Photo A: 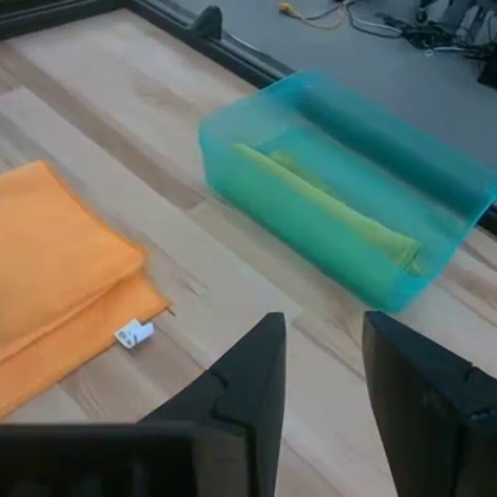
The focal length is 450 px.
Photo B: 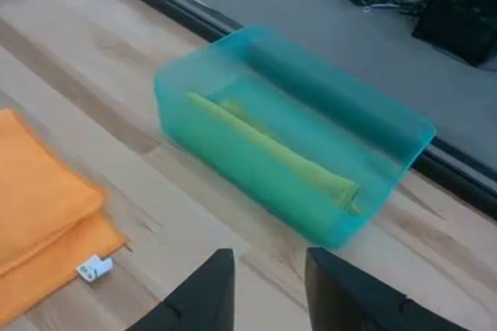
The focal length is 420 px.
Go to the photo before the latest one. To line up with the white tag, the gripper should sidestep left.
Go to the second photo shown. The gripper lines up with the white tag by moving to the left.
